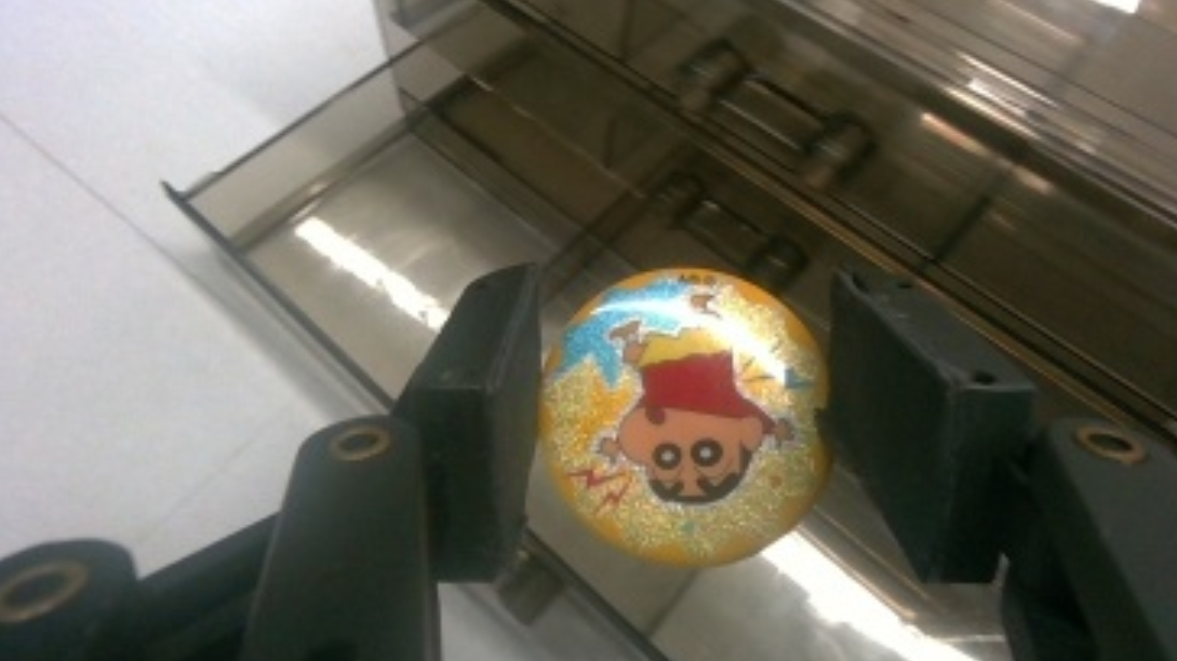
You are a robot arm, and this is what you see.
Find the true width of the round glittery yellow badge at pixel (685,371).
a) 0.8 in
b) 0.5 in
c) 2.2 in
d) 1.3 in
d
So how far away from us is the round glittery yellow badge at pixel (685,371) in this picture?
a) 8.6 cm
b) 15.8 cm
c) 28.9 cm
a
